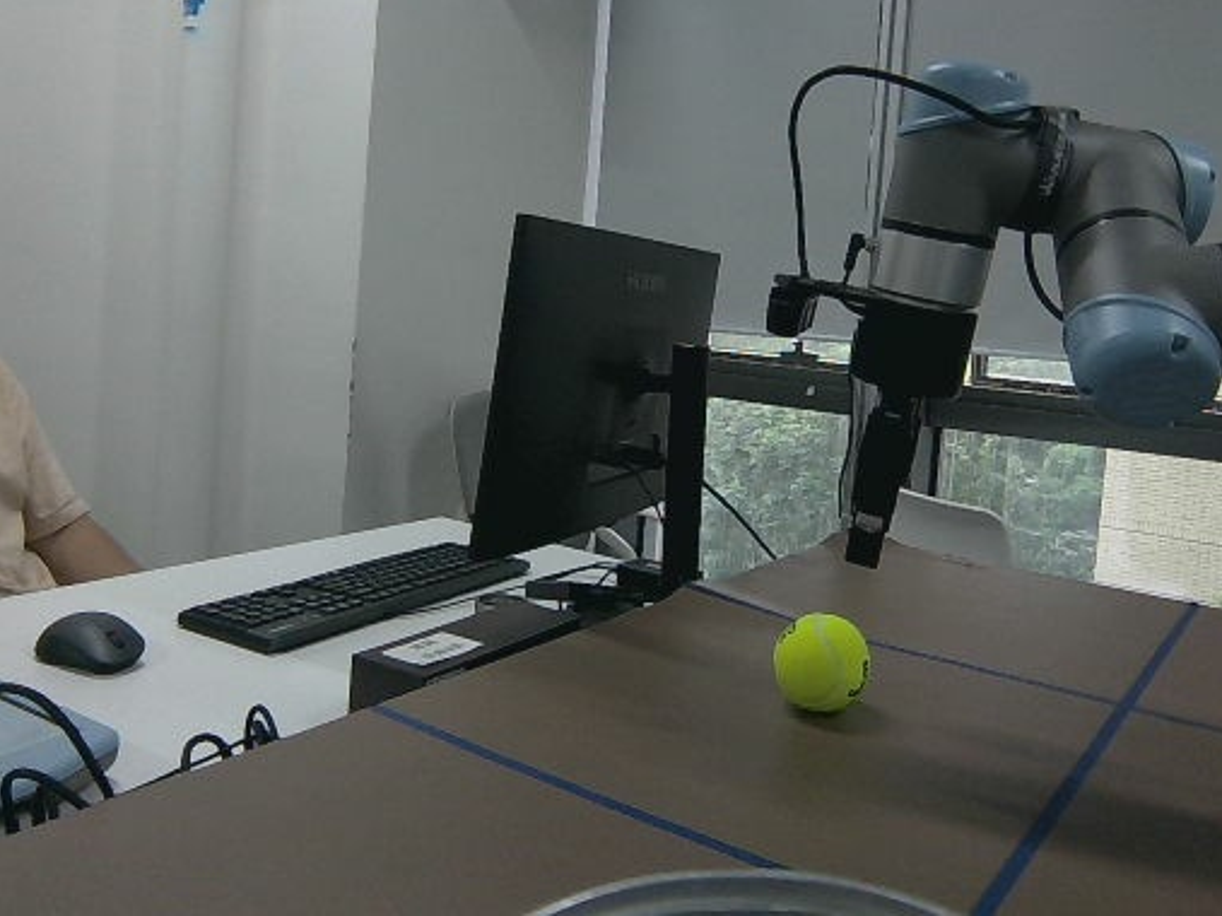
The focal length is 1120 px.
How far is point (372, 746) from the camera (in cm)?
68.1
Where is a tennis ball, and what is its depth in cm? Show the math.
Location: (823, 649)
Endpoints: (821, 613), (821, 712)
Size in pixels = 712 − 613 = 99 px
Real size ≈ 6.8 cm
Distance from the camera = focal length × real size ÷ size in pixels = 1120 × 6.8 ÷ 99 = 76.9 cm
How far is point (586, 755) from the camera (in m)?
0.693
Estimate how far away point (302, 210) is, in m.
2.275
